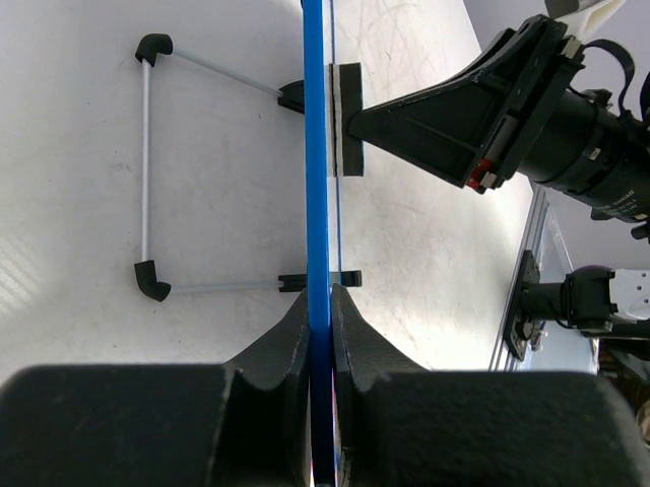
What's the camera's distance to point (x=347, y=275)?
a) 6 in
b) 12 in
b
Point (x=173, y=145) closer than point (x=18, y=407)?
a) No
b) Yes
a
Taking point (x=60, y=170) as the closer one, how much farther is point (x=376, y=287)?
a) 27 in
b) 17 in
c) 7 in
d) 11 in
c
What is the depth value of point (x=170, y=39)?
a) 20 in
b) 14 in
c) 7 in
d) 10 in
d
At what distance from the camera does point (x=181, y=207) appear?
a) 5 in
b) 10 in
b
